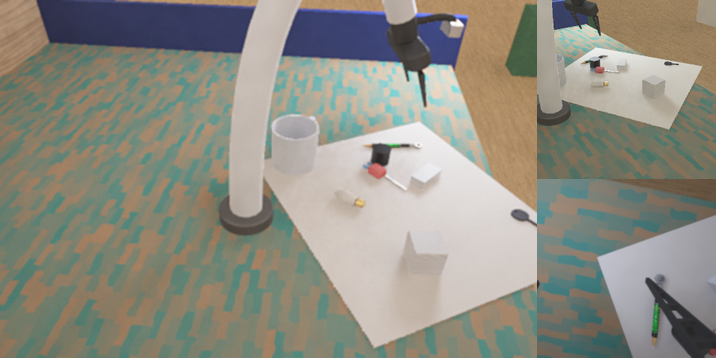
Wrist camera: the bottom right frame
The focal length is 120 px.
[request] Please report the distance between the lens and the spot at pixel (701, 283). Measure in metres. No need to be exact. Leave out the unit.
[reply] 0.24
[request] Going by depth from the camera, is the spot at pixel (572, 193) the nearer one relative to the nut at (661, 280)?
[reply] yes
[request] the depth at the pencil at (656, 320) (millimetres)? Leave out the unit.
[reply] 221
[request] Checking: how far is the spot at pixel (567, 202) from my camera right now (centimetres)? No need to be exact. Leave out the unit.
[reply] 16
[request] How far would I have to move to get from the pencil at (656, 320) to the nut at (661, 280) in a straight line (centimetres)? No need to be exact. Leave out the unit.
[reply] 6
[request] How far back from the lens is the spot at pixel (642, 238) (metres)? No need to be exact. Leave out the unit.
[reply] 0.20
